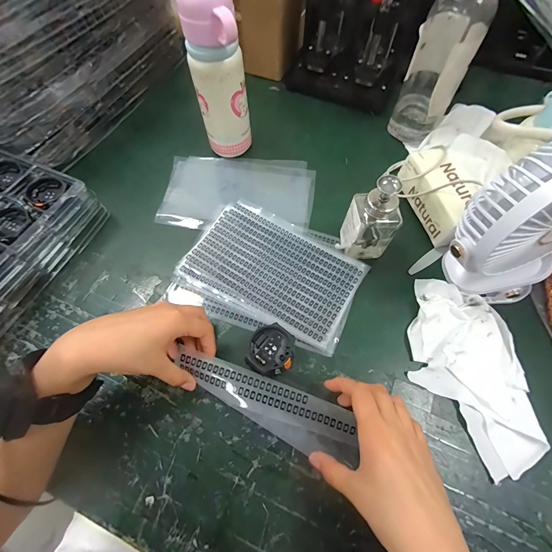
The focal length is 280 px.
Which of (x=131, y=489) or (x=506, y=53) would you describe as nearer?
(x=131, y=489)

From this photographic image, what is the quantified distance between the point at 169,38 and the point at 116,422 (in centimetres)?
71.8

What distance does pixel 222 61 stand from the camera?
1.186 feet

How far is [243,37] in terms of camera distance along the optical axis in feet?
1.818

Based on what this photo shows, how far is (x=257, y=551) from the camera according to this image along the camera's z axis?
0.260m

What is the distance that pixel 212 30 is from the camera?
0.331 m

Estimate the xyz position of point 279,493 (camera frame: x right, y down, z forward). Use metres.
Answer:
(0.004, 0.216, 0.279)

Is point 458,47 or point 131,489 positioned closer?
point 131,489

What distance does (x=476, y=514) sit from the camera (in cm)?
27.1

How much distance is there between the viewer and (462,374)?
0.322 meters

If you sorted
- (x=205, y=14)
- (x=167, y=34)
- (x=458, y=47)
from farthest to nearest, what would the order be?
(x=167, y=34) > (x=458, y=47) > (x=205, y=14)

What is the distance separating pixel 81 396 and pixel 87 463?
9.2 centimetres

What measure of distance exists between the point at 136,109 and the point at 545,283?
0.745m

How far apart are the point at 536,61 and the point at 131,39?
82.1cm

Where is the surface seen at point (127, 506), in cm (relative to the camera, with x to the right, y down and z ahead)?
(-14.4, 22.4, 27.3)

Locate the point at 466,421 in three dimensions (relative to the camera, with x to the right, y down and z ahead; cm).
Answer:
(20.9, 15.9, 30.9)

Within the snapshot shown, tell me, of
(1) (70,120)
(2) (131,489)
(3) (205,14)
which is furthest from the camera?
(1) (70,120)

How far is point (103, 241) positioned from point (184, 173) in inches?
6.57

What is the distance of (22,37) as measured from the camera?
1.234ft

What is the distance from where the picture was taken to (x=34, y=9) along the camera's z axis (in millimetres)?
377

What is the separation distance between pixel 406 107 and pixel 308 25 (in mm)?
251

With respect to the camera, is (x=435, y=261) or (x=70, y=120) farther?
(x=70, y=120)

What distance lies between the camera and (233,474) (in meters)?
0.285
